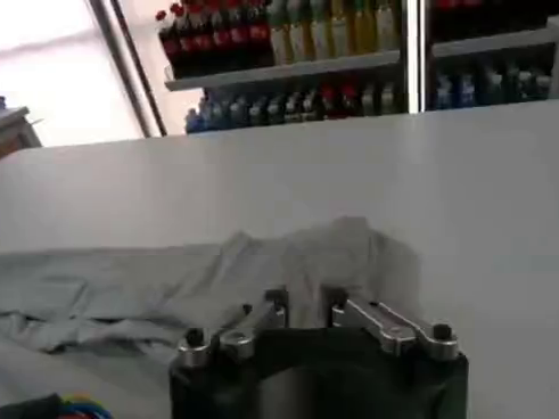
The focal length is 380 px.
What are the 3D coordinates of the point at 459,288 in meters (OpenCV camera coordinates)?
(0.141, 0.062, 0.286)

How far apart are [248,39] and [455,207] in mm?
1168

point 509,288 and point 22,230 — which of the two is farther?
point 22,230

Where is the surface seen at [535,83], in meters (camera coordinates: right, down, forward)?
(0.804, -0.394, 1.143)

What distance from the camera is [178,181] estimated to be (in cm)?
55.2

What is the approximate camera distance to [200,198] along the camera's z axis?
49.4cm

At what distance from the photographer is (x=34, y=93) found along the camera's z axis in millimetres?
2534

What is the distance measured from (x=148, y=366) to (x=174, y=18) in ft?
4.613

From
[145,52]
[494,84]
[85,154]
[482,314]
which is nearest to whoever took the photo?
[482,314]

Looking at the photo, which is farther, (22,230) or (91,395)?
(22,230)

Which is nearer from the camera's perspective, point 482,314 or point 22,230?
point 482,314

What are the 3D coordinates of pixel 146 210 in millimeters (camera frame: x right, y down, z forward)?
(-173, 1, 500)

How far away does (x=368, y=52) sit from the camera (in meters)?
1.246

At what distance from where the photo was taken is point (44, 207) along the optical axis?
0.570 metres

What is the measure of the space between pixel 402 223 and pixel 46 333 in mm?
342

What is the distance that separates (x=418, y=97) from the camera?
46.48 inches

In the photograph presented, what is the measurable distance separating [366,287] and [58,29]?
259.5 centimetres

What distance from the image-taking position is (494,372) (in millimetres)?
226

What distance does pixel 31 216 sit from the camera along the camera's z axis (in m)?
0.553

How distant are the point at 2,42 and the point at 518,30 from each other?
277.0 cm

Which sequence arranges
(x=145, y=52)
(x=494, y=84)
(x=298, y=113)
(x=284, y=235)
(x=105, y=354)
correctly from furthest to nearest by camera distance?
1. (x=145, y=52)
2. (x=298, y=113)
3. (x=494, y=84)
4. (x=284, y=235)
5. (x=105, y=354)

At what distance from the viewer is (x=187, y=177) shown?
0.557 m

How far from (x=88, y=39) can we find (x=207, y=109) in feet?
3.818
